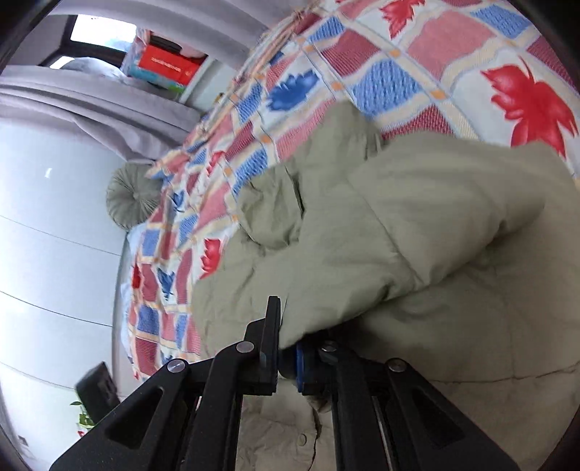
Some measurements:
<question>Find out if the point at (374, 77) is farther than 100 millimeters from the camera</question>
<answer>yep</answer>
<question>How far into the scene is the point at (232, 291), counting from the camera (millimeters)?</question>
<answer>About 312 millimeters.</answer>
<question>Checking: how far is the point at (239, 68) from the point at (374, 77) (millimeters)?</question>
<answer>It comes to 685 millimeters.</answer>
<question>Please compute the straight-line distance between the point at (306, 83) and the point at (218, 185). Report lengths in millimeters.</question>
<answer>They're about 303 millimeters apart.</answer>
